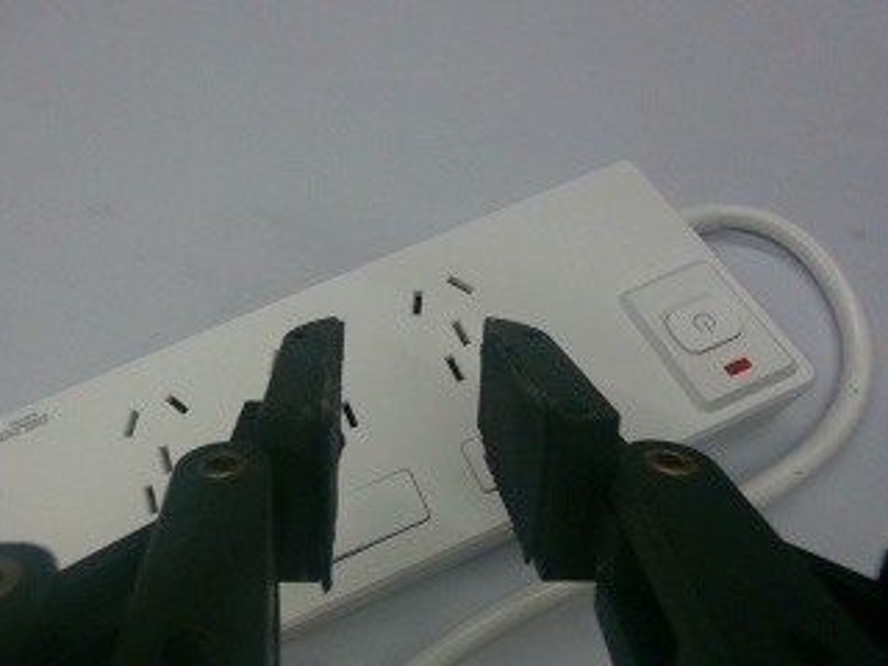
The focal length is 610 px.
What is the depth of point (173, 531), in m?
0.062
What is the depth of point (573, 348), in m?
0.163
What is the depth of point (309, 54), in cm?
27.3
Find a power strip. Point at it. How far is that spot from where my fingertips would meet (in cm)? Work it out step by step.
Where the fingertips would meet: at (407, 367), depth ≈ 11.2 cm
Power strip: at (586, 265), depth ≈ 17.5 cm
Forward = object depth − fingertip depth = 17.5 − 11.2 = 6.3 cm
Right of the fingertips ≈ 5.7 cm
Down from the fingertips ≈ -2.6 cm
Distance = √(forward² + right² + down²) = √(6.3² + 5.7² + (-2.6)²) = 8.9 cm
